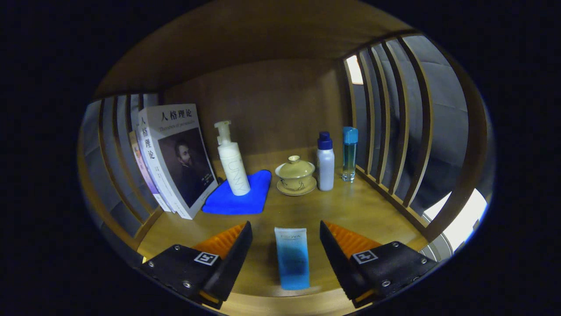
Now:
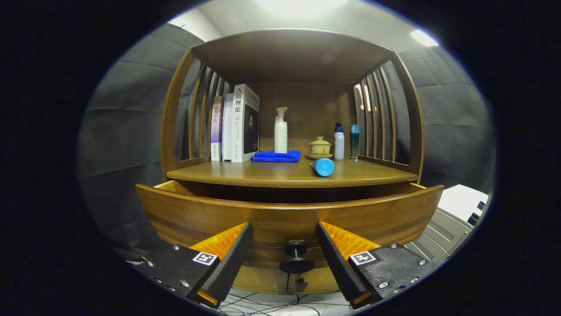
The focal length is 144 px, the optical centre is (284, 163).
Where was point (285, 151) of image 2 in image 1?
[244, 188]
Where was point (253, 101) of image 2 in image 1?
[179, 119]
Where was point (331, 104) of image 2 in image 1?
[309, 91]
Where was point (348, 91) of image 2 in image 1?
[335, 67]
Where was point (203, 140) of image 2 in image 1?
[141, 193]
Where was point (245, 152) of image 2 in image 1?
[191, 204]
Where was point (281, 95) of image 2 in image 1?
[226, 92]
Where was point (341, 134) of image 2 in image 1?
[328, 153]
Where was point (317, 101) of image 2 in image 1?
[286, 88]
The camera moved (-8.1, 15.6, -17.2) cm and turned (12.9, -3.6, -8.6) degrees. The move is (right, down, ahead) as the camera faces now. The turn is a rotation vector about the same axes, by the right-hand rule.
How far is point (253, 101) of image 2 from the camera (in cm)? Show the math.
Match in image 1: (179, 119)
Lens distortion: too large to triangulate
Depth by eye: about 42.8 cm
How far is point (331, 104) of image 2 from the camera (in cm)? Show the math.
Match in image 1: (309, 91)
Lens distortion: too large to triangulate
Depth by eye: about 51.5 cm
